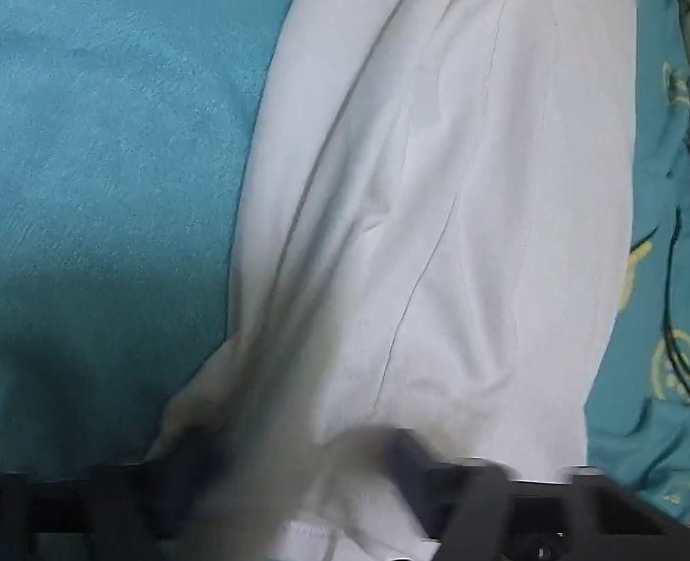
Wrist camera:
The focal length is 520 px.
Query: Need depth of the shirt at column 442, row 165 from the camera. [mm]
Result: Approximately 184 millimeters.
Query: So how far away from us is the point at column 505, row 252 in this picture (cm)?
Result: Close to 19.7 centimeters.
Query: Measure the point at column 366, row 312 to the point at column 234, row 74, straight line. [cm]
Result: Just about 9.7 centimeters.
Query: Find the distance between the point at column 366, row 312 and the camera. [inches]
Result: About 6.6 inches.
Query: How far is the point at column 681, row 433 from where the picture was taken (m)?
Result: About 0.387 meters from the camera.
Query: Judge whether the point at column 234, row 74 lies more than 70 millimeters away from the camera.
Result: Yes
